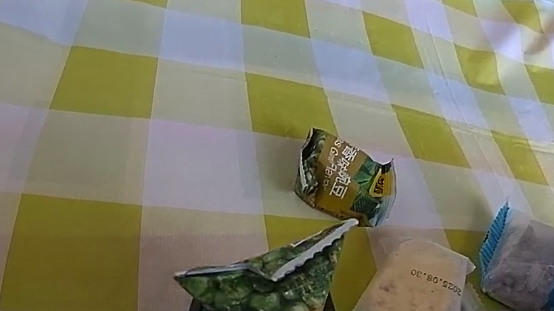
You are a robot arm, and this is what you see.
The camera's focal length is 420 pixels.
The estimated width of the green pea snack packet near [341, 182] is 0.052 m.
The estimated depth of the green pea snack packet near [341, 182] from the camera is 0.199 m.
